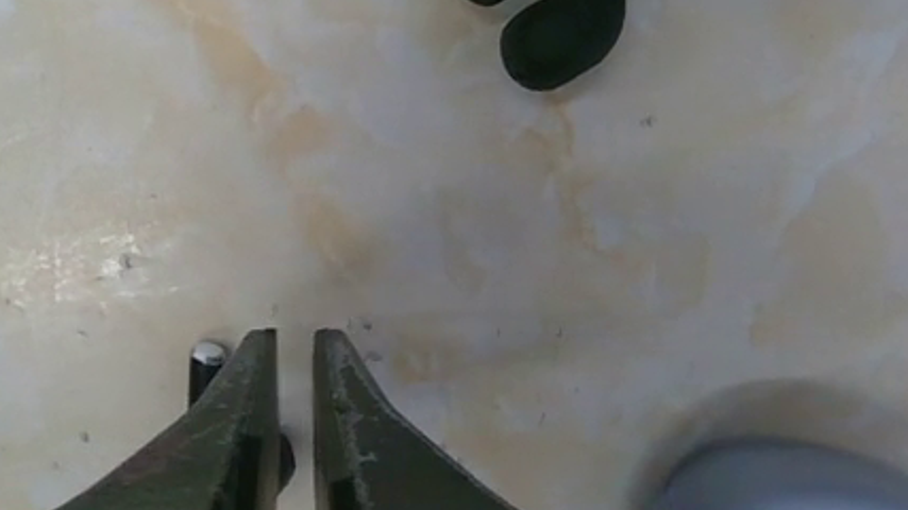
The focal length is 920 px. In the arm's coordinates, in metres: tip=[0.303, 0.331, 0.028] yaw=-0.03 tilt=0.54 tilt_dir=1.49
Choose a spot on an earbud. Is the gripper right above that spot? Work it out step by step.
Earbud: pixel (562, 32)
Going straight down, the gripper lands at: (296, 317)
Gap right in the picture ≈ 0.037 m
Gap up in the picture ≈ 0.051 m
Picture right, in the arm's axes = (cos(yaw), sin(yaw)) = (cos(-0.03), sin(-0.03)) = (1.000, -0.030)
Picture up, in the arm's axes = (-sin(yaw), cos(yaw)) = (0.030, 1.000)
Move = gap right · picture right + gap up · picture up = 0.037 · (1.000, -0.030) + 0.051 · (0.030, 1.000) = (0.039, 0.050) m
Goal = tip + move = (0.303, 0.331) + (0.039, 0.050) = (0.342, 0.381) m
Distance to move = √(0.039² + 0.050²) = 0.063 m
Lined up (within 0.02 m)? 0.063 ≥ 0.02, so no
